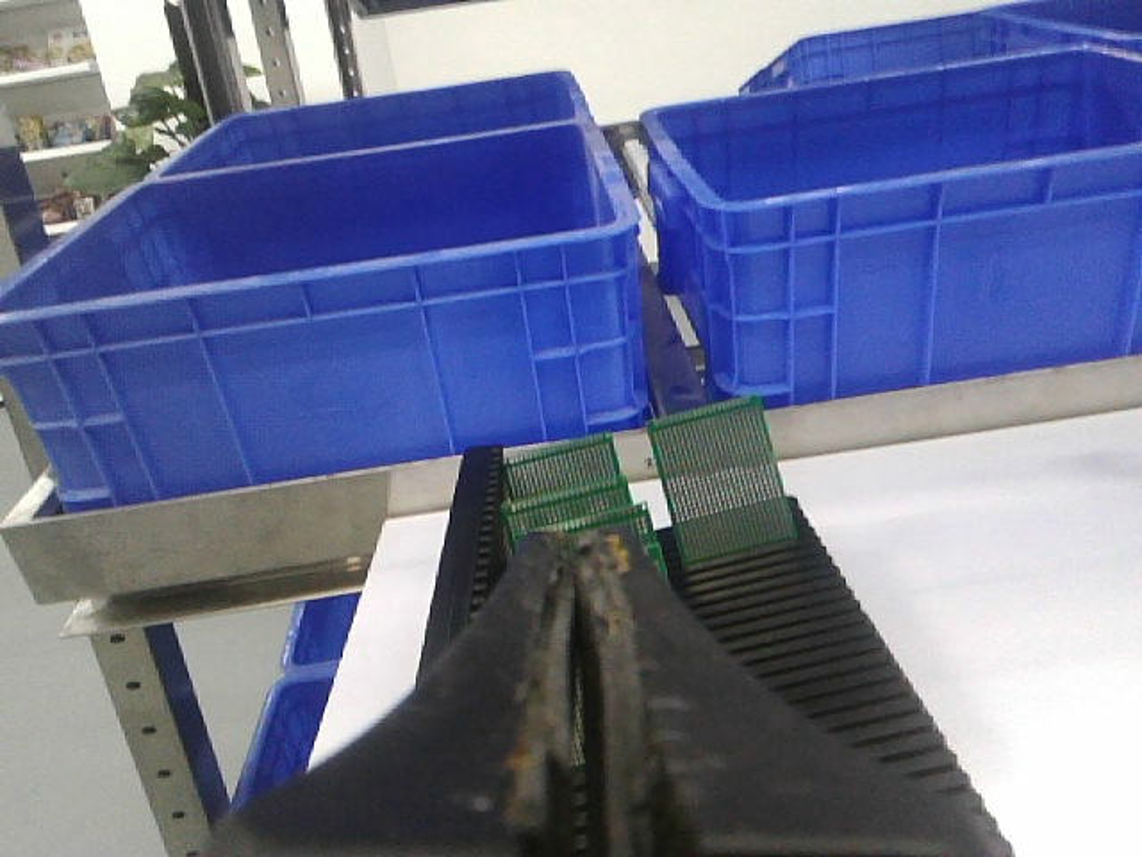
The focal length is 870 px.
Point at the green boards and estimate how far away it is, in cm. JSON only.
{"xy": [725, 481], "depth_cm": 44.5}
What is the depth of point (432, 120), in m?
1.084
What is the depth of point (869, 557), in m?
0.477
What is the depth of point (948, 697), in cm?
37.4
